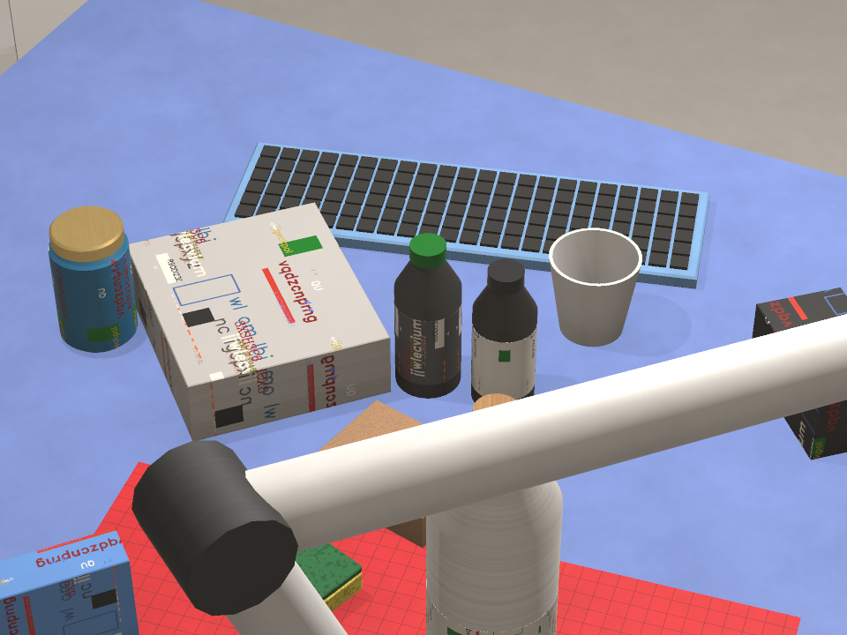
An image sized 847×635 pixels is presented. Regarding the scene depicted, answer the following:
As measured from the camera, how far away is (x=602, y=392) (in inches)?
42.64

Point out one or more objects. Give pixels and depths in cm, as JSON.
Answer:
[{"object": "jar", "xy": [93, 279], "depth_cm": 178.6}, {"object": "keyboard", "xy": [473, 208], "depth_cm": 197.2}]

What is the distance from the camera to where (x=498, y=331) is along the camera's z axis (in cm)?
172.6

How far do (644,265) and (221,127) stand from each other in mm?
460

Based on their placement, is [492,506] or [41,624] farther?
[41,624]

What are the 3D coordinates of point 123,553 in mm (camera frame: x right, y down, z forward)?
(-213, 168, 1530)

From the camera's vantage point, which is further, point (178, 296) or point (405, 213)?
point (405, 213)

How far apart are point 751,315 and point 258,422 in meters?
0.446

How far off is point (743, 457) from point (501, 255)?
0.312 metres

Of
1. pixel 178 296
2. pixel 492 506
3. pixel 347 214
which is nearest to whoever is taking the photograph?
pixel 492 506

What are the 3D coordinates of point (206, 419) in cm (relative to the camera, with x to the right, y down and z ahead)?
(-17.6, 8.3, 174.9)

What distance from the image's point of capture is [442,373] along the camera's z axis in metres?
1.785

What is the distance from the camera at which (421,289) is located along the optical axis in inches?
68.23

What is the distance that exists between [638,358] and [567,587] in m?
0.275

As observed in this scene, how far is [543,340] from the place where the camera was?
1.856m

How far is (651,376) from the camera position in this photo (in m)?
1.095

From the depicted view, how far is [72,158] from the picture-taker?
81.20 inches

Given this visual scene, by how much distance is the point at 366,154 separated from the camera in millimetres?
2042
